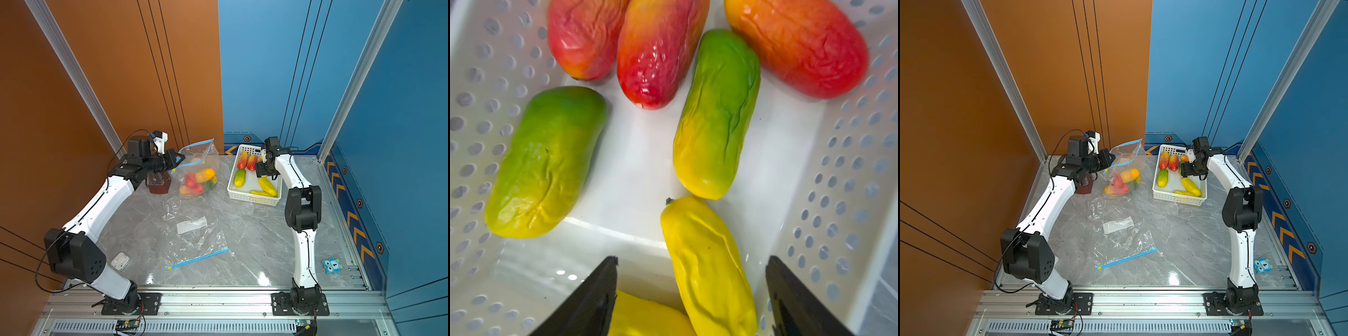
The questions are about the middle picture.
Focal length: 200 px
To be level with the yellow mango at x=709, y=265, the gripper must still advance 1.4 inches.
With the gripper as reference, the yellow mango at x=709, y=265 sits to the right.
